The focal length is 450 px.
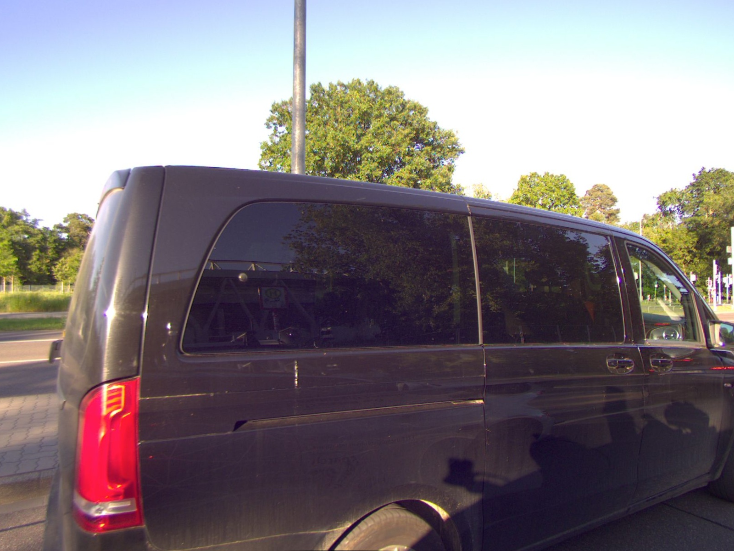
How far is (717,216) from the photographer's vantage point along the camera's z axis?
231 feet

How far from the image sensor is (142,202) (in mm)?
1252

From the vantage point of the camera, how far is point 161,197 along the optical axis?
143 cm

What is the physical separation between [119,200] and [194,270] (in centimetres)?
28

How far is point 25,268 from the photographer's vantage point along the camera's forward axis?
3.56 feet

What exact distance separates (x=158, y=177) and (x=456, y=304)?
3.82 ft

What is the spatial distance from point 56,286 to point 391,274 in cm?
106

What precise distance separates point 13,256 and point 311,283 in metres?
0.81

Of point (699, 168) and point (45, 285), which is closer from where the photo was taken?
point (45, 285)

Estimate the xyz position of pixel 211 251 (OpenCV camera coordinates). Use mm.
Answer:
(-449, -66, 1281)

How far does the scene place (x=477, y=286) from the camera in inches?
77.5

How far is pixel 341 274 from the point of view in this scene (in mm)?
1674

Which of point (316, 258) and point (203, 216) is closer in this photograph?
point (203, 216)

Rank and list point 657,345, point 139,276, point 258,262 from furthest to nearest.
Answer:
point 657,345
point 258,262
point 139,276

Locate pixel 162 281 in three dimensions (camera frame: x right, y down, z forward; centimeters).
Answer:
(-56, 1, 121)

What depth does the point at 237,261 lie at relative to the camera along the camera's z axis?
4.51ft

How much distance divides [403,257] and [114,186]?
1.00 m

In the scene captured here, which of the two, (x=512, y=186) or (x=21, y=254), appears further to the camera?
(x=512, y=186)

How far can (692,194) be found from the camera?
265 ft

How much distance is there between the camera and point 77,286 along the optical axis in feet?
4.00

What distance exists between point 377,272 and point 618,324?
1539 millimetres

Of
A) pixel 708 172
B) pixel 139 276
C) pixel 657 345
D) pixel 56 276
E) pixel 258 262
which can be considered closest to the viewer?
pixel 56 276

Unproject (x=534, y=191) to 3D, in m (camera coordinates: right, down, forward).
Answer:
(28.58, -13.76, 78.85)
